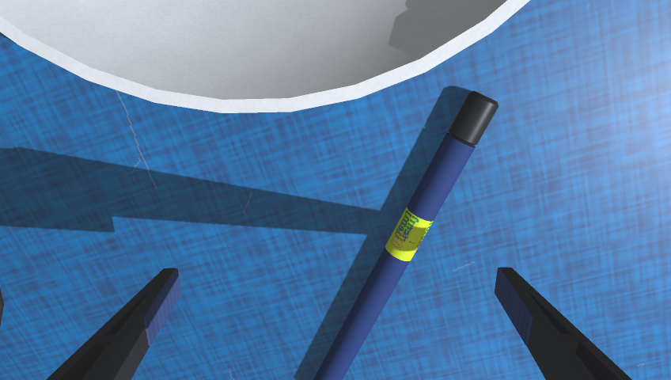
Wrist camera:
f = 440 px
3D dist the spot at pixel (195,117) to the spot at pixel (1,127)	6 cm
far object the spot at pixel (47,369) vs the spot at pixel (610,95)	the spot at pixel (47,369)
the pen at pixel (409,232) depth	14 cm
